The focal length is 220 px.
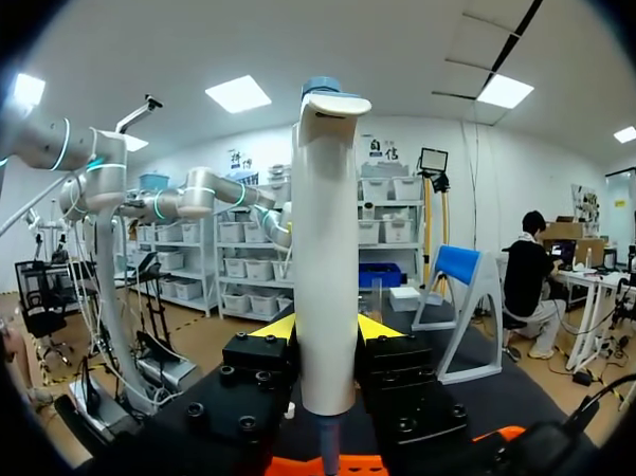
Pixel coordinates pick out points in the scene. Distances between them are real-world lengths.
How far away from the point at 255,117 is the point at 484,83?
2.89 meters

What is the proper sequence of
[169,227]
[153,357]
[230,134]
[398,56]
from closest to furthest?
[153,357]
[398,56]
[169,227]
[230,134]

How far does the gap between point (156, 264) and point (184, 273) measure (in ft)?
4.29

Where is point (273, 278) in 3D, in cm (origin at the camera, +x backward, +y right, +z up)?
(-246.8, -50.4, -45.9)

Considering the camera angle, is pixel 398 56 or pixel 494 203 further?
pixel 494 203

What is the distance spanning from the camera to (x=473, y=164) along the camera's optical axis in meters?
2.31

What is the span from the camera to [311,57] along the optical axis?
1.53 m

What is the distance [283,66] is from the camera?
164.8cm

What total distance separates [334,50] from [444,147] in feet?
6.11

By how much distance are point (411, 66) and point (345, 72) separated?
0.66 meters

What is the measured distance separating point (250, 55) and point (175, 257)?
9.423ft

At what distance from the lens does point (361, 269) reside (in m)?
2.49

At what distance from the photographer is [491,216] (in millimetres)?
2277

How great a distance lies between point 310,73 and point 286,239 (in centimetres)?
194.6

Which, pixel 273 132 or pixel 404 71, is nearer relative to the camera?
pixel 404 71

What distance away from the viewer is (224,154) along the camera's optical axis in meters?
3.08

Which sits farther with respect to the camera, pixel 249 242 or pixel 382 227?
pixel 249 242

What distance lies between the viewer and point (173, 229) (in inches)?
111.01

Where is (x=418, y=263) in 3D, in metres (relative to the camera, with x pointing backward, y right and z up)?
(-2.417, 1.172, -0.306)

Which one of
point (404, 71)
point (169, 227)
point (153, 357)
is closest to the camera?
point (153, 357)

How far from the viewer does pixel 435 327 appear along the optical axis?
58.4 centimetres

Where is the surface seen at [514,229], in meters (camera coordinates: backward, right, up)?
(-2.182, 2.700, 0.115)

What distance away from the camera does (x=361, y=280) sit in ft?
6.79
